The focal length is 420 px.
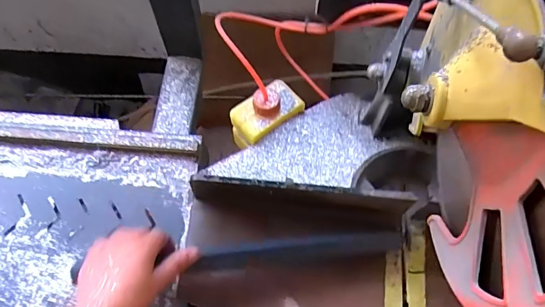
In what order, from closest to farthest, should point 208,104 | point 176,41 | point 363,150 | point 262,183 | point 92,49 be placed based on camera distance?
point 262,183 < point 363,150 < point 176,41 < point 92,49 < point 208,104

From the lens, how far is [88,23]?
1154 mm

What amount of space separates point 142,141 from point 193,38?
182mm

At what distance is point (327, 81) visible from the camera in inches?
42.96

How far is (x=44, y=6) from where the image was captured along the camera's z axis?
1.100 metres

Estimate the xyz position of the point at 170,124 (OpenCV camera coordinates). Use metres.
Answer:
(-0.158, -0.044, 0.644)

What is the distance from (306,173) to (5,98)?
120.3 centimetres

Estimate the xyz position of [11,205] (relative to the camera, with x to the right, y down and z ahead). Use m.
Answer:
(-0.358, 0.071, 0.573)

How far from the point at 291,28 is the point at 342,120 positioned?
0.177 metres

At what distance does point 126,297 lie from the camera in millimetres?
409

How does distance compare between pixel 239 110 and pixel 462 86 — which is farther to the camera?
pixel 239 110

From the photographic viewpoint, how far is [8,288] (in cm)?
52.7

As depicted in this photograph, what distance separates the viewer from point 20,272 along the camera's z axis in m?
0.536

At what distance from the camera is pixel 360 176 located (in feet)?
1.769

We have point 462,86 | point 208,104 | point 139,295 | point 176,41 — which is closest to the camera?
point 462,86

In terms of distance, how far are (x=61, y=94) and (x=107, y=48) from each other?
1.159ft

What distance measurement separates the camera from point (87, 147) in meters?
0.597

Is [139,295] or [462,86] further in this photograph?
[139,295]

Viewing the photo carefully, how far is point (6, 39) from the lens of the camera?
3.729 feet

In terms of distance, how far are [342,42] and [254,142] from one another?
22.81 inches

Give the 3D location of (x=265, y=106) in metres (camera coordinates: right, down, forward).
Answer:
(-0.010, -0.066, 0.585)

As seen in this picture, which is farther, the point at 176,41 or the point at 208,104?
the point at 208,104

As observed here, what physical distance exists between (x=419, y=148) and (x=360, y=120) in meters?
0.093
